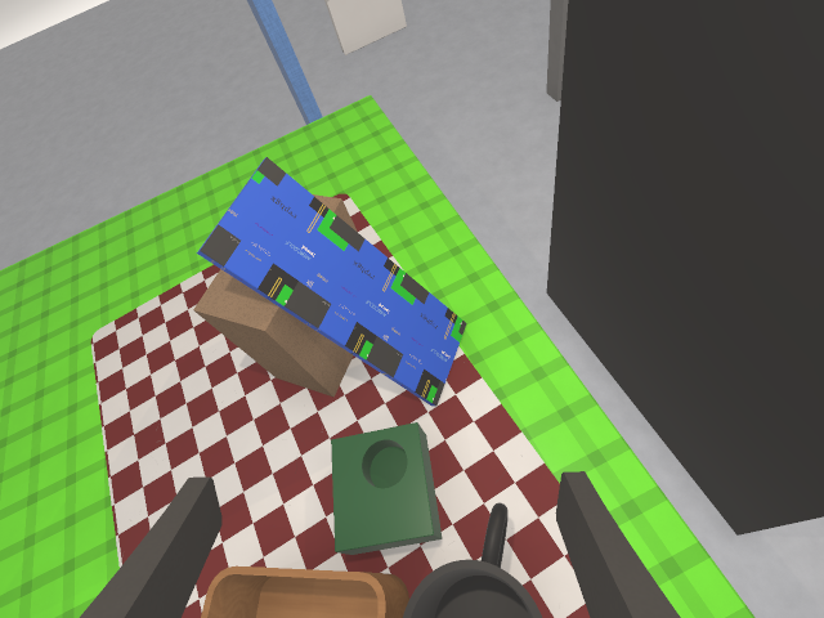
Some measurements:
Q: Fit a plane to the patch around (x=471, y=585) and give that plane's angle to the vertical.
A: 89°.
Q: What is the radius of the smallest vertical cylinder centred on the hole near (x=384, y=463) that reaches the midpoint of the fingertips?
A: 8 cm.
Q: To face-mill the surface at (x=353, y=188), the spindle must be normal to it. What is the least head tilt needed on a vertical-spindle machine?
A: 0°.
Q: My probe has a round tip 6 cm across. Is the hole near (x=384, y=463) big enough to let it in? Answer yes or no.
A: No.
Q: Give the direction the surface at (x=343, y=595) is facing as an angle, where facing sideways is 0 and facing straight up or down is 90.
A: 90°.
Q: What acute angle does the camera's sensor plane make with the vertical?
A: 57°.
